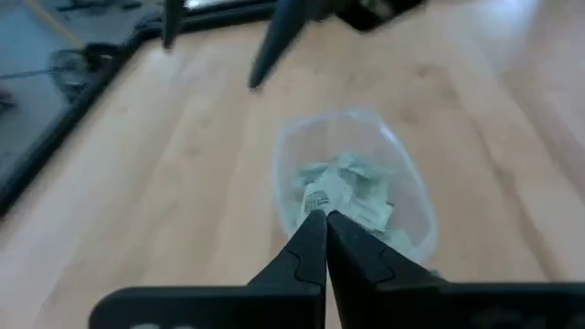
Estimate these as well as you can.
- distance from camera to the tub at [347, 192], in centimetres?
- 24.4 centimeters
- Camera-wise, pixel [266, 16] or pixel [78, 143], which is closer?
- pixel [78, 143]
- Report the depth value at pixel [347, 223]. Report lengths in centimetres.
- 9.2 centimeters
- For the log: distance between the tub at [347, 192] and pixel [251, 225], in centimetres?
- 8.9 centimeters
